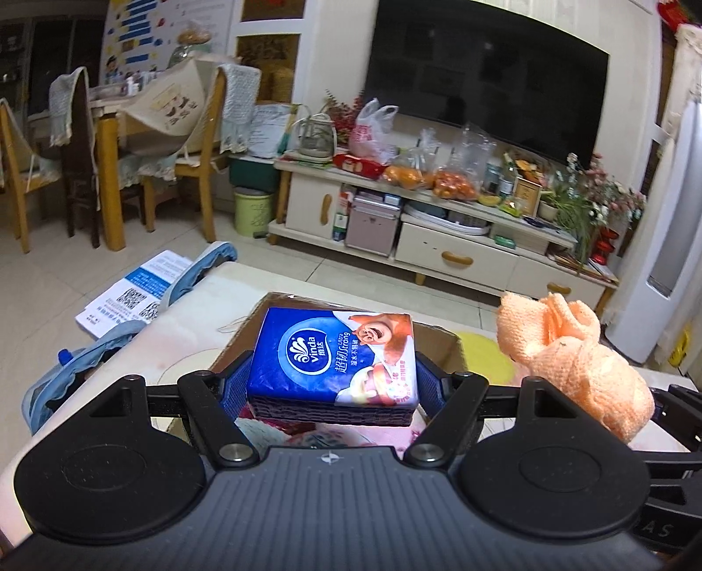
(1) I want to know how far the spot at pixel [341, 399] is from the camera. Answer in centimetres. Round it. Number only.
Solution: 12
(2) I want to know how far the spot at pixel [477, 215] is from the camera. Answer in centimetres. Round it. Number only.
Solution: 122
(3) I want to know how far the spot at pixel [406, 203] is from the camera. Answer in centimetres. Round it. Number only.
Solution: 135
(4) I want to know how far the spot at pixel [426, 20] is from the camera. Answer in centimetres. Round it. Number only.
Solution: 107
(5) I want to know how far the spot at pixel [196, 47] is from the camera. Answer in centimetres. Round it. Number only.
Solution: 167
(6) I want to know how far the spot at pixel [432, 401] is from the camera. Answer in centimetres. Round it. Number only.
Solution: 11
